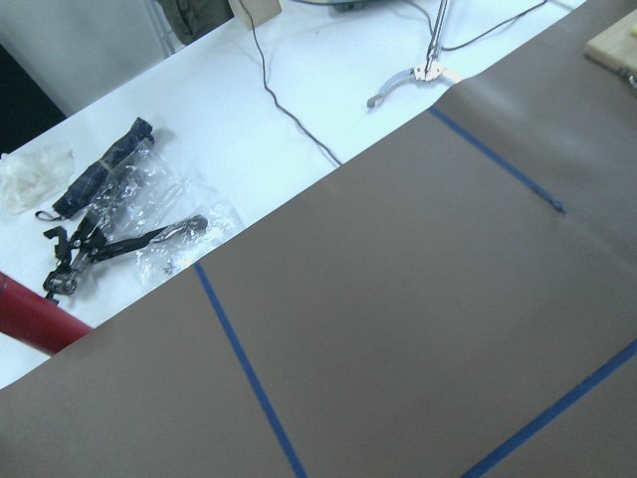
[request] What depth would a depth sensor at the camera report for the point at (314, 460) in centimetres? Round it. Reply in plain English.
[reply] The camera is separated from the point at (314, 460) by 46 centimetres.
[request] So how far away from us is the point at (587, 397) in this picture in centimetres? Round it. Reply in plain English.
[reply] Seen from the camera, the point at (587, 397) lies at a depth of 43 centimetres.
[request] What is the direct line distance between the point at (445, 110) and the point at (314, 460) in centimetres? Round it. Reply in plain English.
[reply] The point at (445, 110) and the point at (314, 460) are 49 centimetres apart.
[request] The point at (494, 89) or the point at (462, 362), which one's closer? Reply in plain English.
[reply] In the comparison between the point at (462, 362) and the point at (494, 89), the closer to the camera is the point at (462, 362).
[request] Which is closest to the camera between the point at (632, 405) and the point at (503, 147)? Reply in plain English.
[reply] Of the two, the point at (632, 405) and the point at (503, 147), the one nearest the camera is the point at (632, 405).
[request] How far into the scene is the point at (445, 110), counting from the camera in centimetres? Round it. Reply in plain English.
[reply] The distance from the camera to the point at (445, 110) comes out to 67 centimetres.
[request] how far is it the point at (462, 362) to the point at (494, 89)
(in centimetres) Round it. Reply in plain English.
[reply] The distance separating the point at (462, 362) and the point at (494, 89) is roughly 41 centimetres.
